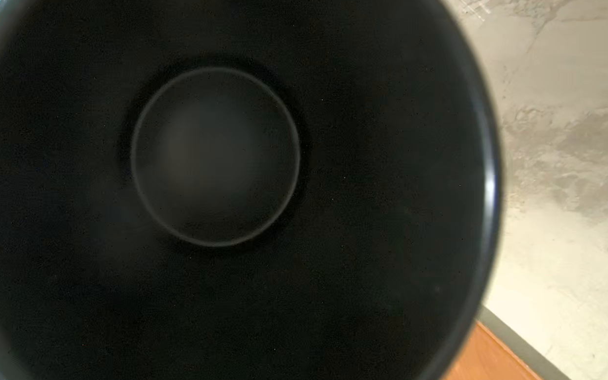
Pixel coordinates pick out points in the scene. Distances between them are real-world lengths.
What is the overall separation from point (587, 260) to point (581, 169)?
76 millimetres

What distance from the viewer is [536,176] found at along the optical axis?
1.163ft

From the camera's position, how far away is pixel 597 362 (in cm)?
26.8

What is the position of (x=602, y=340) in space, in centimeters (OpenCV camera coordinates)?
(19.4, 9.3, 27.1)

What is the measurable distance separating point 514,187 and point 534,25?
0.661 feet

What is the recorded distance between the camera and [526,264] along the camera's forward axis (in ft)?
1.075

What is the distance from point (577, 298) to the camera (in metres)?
0.291

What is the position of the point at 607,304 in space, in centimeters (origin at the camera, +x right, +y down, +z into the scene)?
(20.3, 7.2, 27.7)

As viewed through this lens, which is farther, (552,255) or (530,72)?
(530,72)

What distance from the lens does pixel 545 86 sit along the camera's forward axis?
388 mm

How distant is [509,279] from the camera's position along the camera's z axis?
332mm

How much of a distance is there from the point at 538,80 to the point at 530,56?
0.039 m

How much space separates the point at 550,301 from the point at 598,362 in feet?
0.142

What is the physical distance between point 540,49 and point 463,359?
319mm

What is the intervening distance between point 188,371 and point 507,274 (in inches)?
13.18

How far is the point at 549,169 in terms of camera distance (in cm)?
34.8

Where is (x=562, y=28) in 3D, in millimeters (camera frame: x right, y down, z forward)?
(270, -164, 405)

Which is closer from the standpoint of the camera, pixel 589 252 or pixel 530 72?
pixel 589 252

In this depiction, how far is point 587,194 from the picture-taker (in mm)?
316

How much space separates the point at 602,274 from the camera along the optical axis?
28.6 centimetres
